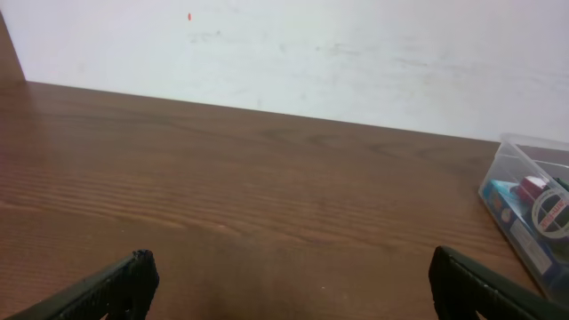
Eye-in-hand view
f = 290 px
In the left-right direction, the box near 524,194 is displaced from the claw by 30 centimeters right.
Looking through the camera, the box near 524,194 is about 35 centimeters away.
